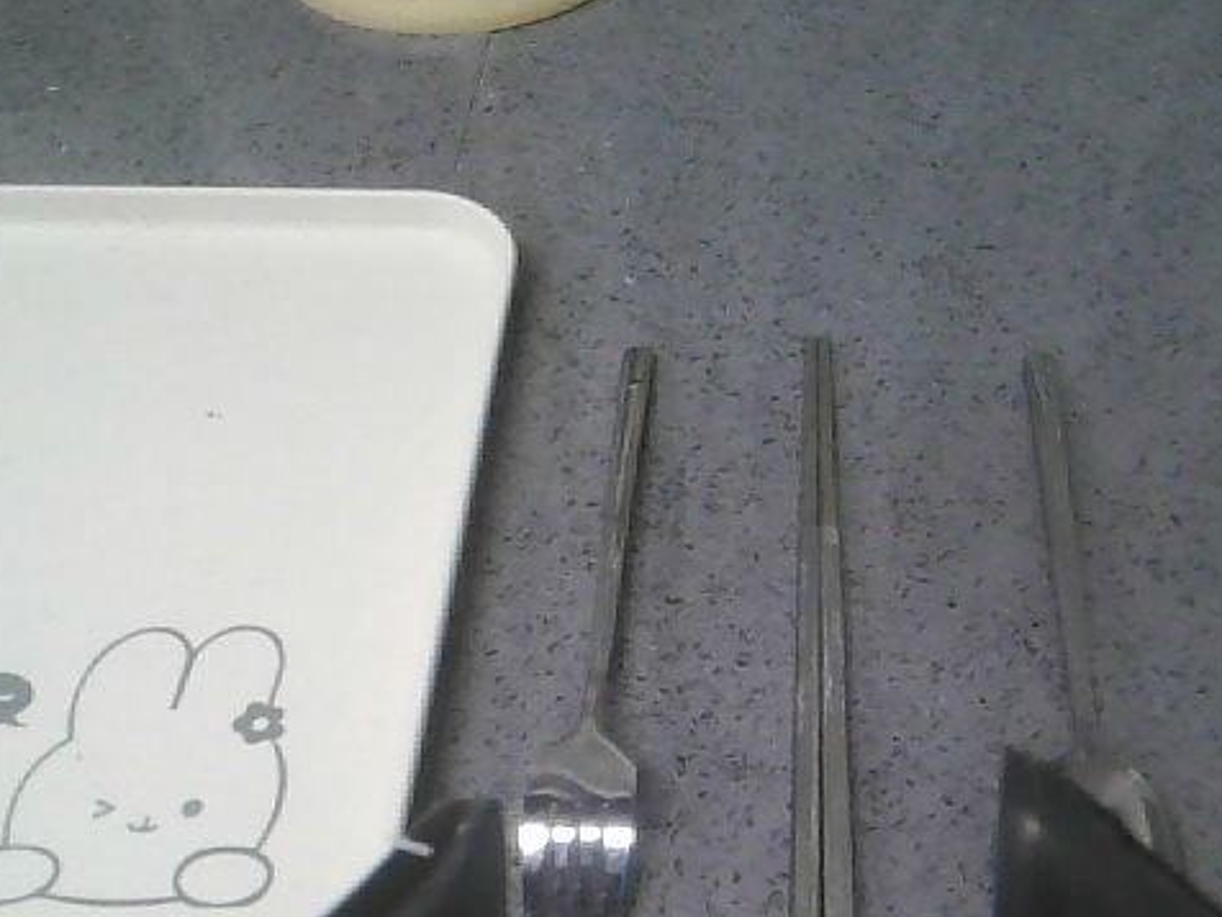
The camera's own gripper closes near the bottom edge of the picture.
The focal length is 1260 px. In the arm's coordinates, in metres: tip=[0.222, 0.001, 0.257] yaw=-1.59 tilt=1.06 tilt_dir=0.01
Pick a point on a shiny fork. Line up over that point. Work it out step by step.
Shiny fork: at (578, 825)
Where the gripper would land: below the picture
Offset right in the picture ≈ -0.047 m
Offset up in the picture ≈ 0.080 m
Picture right, in the arm's axes = (cos(yaw), sin(yaw)) = (cos(-1.59), sin(-1.59)) = (-0.019, -1.000)
Picture up, in the arm's axes = (-sin(yaw), cos(yaw)) = (1.000, -0.019)
Move = offset right × picture right + offset up × picture up = -0.047 × (-0.019, -1.000) + 0.080 × (1.000, -0.019) = (0.081, 0.045) m
Target = tip + move = (0.222, 0.001) + (0.081, 0.045) = (0.303, 0.046) m
Distance to move = √(0.081² + 0.045²) = 0.093 m
Lined up before the move (within 0.02 m)? 0.093 ≥ 0.02, so no
